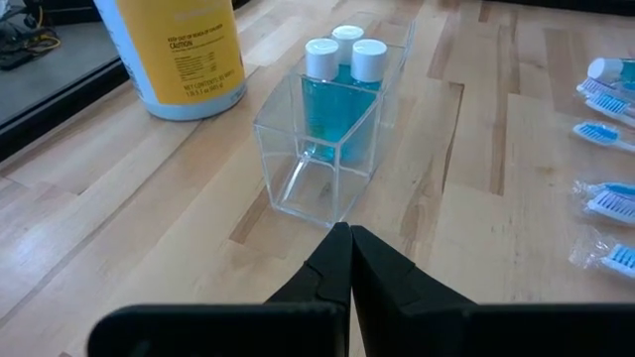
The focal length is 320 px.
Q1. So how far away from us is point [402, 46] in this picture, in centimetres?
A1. Depth: 41.6 centimetres.

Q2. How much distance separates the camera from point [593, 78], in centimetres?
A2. It's roughly 33.8 centimetres from the lens.

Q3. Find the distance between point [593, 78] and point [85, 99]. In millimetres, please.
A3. Around 537 millimetres.

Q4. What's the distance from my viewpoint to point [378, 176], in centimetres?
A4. The depth is 26.1 centimetres.

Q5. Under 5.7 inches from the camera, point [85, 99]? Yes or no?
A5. no

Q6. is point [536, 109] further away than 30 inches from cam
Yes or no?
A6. no

